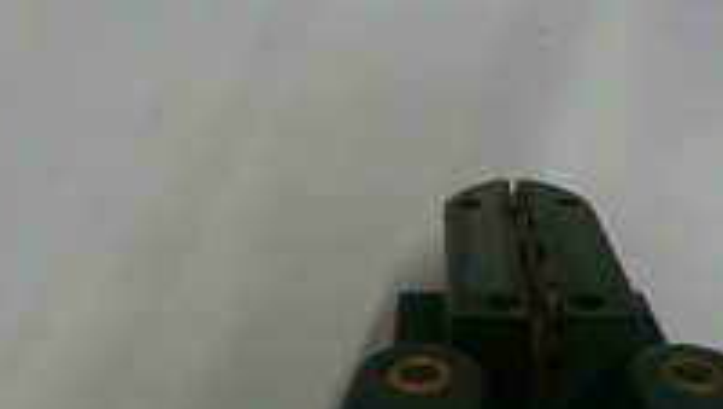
Tell me the distance between the camera and the point at (352, 208). -> Looks like 12.5 centimetres.
Say the depth of the point at (5, 280). -> 12.9 centimetres, roughly.
What distance separates the point at (442, 77) from the camera? -> It's roughly 13.3 centimetres from the lens.
How far off is the point at (240, 255) from whoever took this picture? -> 12.5 centimetres from the camera.
For this image, determine the depth of the point at (591, 262). -> Roughly 8.1 centimetres.
What distance separates the point at (591, 262) from the point at (5, 280)? -> Looks like 9.3 centimetres.
What is the depth value of the point at (601, 95)? -> 12.7 centimetres from the camera.
What's the straight distance from the point at (352, 208) over to the point at (674, 74)? -> approx 5.8 centimetres
